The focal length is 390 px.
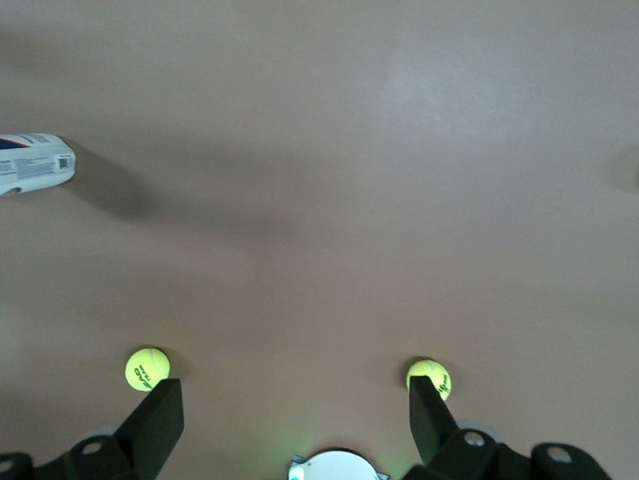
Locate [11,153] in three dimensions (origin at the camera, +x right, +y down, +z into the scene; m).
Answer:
(-0.368, -0.104, 0.453)

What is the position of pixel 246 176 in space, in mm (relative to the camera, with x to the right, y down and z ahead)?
(-110, -95, 563)

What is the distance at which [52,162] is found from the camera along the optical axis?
20.25 inches

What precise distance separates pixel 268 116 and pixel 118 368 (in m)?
0.512

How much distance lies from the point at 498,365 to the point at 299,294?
13.76 inches

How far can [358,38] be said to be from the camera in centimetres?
49.8

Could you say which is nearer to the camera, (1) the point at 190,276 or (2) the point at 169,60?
(2) the point at 169,60

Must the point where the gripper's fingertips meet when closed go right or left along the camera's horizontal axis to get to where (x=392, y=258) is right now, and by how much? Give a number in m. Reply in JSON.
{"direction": "right", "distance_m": 0.118}

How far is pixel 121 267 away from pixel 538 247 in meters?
0.647

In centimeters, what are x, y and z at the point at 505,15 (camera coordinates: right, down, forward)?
(23.0, -28.3, 48.0)

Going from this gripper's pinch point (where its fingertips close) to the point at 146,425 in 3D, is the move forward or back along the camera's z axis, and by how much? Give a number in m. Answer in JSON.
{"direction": "back", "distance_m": 0.046}

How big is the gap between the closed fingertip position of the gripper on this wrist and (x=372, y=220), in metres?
0.426

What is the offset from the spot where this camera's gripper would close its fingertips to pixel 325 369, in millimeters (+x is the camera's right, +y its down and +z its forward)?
(18, 157, 492)

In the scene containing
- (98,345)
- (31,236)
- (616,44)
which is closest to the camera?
(616,44)

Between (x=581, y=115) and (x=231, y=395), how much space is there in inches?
27.34

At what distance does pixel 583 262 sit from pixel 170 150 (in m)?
0.631

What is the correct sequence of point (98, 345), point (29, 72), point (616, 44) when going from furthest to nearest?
point (98, 345), point (29, 72), point (616, 44)

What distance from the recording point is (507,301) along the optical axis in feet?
1.958

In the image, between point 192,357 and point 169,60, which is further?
point 192,357

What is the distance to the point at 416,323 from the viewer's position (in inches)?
24.34

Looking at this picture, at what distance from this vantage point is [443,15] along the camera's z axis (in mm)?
484

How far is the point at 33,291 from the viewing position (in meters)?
0.643

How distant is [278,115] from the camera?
0.534 meters

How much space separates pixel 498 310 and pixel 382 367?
0.208 m

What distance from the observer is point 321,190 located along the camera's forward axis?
0.563m

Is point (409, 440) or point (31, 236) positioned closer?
point (31, 236)

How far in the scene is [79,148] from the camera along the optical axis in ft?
1.853
